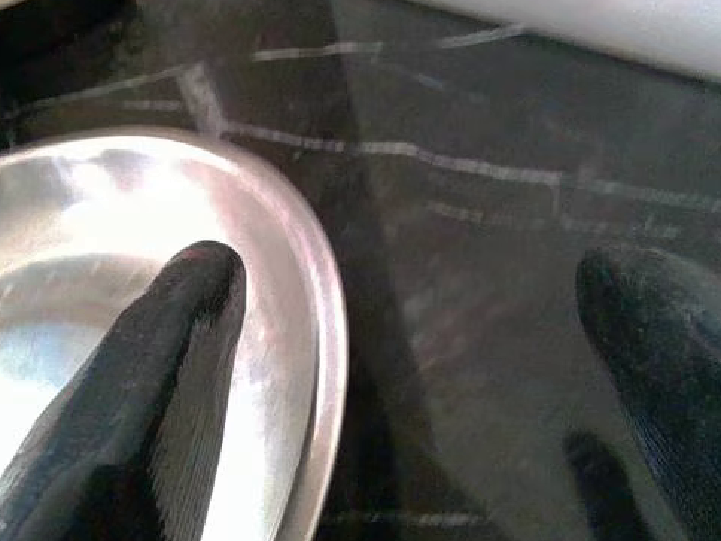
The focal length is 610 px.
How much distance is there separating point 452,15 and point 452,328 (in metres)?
0.176

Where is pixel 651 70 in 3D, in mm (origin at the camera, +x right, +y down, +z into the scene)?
(102, -70, 207)

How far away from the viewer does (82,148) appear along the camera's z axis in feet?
0.583

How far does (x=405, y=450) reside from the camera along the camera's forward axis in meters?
0.130

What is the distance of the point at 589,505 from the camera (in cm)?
11.6

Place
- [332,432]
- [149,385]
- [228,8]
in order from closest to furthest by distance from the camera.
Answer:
[149,385]
[332,432]
[228,8]

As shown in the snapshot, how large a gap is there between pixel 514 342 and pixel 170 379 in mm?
97

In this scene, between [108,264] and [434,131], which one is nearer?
[108,264]

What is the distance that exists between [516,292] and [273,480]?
7.4 centimetres

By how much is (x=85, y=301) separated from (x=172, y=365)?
0.397 ft

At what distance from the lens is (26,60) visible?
1.115 feet

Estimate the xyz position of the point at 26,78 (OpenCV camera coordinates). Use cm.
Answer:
(-19.0, -10.9, 32.3)

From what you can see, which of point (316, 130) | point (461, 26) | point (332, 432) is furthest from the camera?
point (461, 26)

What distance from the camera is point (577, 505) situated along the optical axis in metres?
0.116

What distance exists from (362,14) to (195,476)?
0.264 m

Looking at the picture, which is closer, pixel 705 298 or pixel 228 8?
pixel 705 298

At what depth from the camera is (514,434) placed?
12.8 cm

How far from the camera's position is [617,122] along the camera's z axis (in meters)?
0.191

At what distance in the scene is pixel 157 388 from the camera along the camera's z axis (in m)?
0.064

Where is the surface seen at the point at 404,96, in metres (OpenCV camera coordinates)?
(0.017, -0.068, 0.227)

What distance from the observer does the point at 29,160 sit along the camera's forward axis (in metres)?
0.180

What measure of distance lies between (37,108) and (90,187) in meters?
0.145

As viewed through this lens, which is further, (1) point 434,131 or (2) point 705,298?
(1) point 434,131
